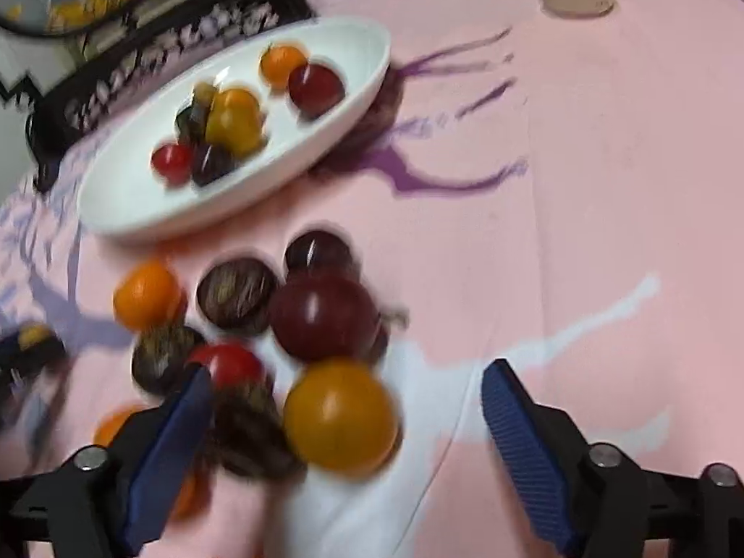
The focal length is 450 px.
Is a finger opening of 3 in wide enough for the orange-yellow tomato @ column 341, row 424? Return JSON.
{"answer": true}
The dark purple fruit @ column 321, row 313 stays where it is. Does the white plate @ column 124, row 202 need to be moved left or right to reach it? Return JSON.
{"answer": "right"}
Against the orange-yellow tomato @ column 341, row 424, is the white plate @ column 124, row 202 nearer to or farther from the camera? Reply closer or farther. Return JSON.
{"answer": "farther"}
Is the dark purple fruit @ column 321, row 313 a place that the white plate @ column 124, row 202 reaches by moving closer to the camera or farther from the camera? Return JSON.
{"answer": "closer"}
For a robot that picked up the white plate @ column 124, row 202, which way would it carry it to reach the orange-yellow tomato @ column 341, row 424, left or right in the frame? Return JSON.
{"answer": "right"}
